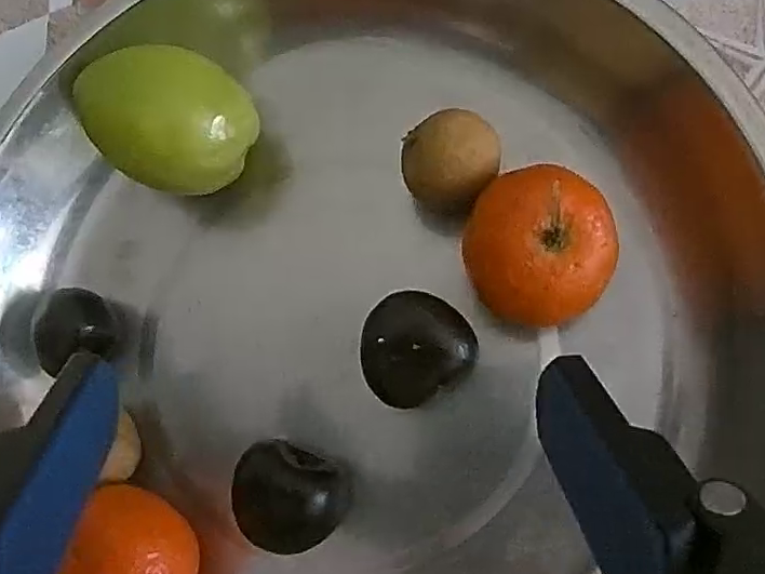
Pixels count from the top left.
If a pointer landed on the small brown round fruit located at (454, 147) when it was meant for the green pear-shaped fruit located at (160, 108), which direction would correct it, left or right?
Options: right | left
left
Pushing the small brown round fruit located at (454, 147) in a straight line until it touches the green pear-shaped fruit located at (160, 108): which way does the small brown round fruit located at (454, 147) travel in the camera's view, right or left?
Options: right | left
left
